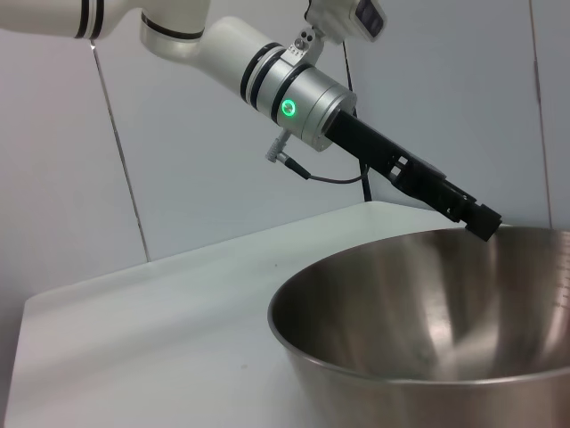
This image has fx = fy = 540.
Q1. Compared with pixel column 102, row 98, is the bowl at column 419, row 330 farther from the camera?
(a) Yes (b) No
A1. (b)

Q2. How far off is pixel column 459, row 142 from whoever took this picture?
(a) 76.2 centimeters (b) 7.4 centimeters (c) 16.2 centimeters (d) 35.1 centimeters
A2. (a)

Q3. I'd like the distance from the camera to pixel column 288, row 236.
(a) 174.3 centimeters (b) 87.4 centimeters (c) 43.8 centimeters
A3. (b)

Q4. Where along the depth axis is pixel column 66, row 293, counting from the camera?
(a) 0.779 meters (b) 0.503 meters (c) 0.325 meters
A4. (a)

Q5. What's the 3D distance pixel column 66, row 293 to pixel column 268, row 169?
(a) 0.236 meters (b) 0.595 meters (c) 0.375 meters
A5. (c)

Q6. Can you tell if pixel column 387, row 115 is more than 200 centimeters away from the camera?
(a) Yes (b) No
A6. (b)

